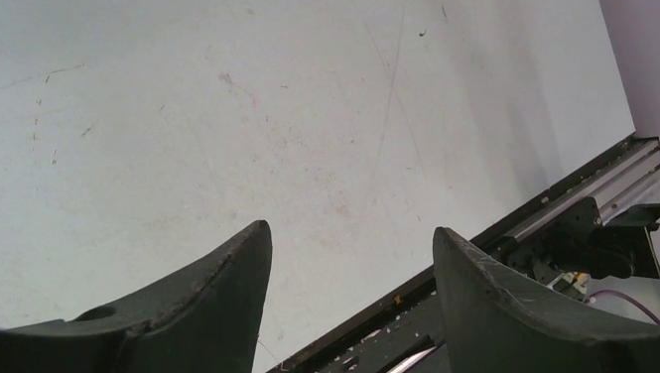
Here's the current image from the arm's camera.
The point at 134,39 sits 37 cm from the camera.
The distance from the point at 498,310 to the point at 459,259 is 3 cm.
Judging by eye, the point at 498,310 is 8 cm from the camera.
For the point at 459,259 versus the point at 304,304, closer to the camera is the point at 459,259.
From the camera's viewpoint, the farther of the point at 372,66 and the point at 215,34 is the point at 372,66.
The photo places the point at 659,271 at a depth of 43 cm.
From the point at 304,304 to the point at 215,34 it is 27 cm.
